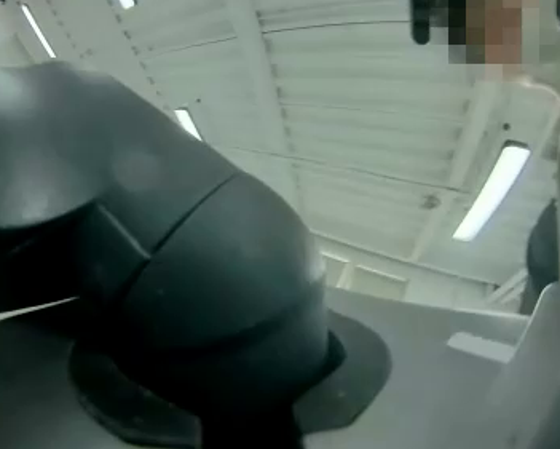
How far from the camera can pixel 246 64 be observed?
1.845 metres

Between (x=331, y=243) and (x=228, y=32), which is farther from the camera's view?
(x=331, y=243)

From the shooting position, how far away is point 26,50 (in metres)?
2.579

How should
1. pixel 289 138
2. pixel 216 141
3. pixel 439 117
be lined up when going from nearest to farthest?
pixel 439 117, pixel 289 138, pixel 216 141

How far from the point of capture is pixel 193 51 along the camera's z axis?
6.388ft

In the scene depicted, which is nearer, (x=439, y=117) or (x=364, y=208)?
(x=439, y=117)

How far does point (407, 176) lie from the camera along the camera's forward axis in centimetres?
226.9

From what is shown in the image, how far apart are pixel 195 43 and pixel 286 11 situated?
3.547ft

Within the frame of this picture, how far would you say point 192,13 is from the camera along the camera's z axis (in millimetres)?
1556

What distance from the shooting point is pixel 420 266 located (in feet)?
11.358

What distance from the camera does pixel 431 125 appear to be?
1.725 meters

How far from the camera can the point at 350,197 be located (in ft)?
9.576

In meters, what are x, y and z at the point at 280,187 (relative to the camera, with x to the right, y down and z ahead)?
(0.008, -0.499, 3.347)

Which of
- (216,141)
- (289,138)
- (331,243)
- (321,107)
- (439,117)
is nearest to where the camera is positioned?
(439,117)

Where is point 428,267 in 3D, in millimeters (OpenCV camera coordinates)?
(2080, 672, 3390)

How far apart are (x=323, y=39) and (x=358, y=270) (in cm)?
310.7

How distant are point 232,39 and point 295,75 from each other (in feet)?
2.244

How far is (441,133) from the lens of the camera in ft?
5.724

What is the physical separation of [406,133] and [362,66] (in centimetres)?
67.8

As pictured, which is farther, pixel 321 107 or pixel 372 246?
pixel 372 246

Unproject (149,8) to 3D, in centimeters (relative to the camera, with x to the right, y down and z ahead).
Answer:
(-128.2, -221.1, 158.8)

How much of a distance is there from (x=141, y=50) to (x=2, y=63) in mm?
4361

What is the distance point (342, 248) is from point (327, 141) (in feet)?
6.366
